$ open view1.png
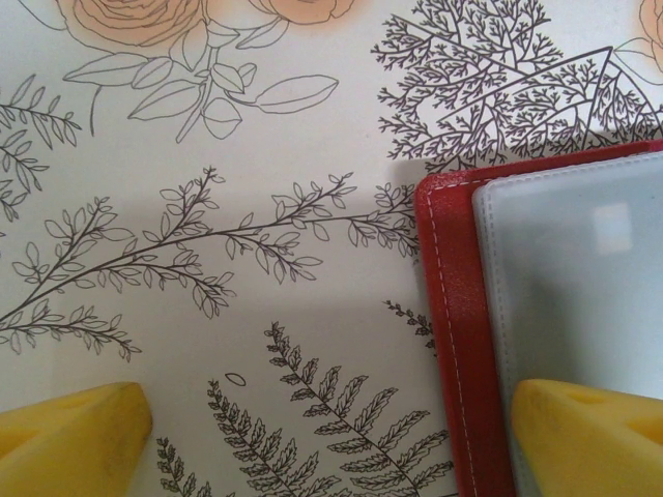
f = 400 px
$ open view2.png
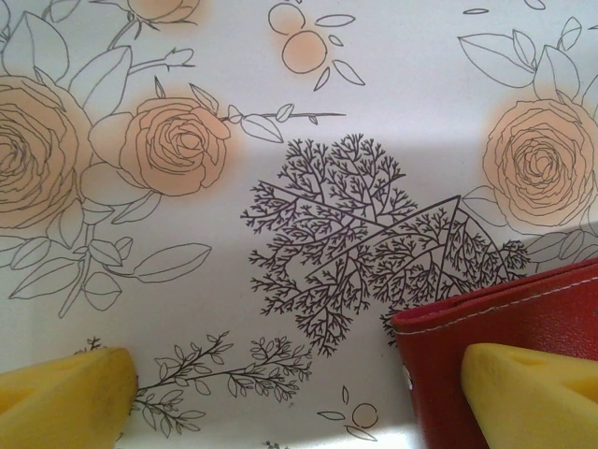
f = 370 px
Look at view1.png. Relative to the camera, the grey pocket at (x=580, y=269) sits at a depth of 91 millimeters.
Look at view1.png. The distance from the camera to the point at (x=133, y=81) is 96 millimeters.
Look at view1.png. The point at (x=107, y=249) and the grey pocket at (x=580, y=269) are 110 millimeters apart.
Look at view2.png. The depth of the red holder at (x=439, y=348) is 91 millimeters.
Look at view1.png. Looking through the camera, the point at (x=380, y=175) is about 99 millimeters away.
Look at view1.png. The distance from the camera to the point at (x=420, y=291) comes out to 99 millimeters.
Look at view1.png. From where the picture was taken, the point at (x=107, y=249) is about 95 millimeters away.
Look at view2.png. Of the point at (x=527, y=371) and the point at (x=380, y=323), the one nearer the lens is the point at (x=527, y=371).
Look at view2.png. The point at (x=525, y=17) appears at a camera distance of 107 millimeters.
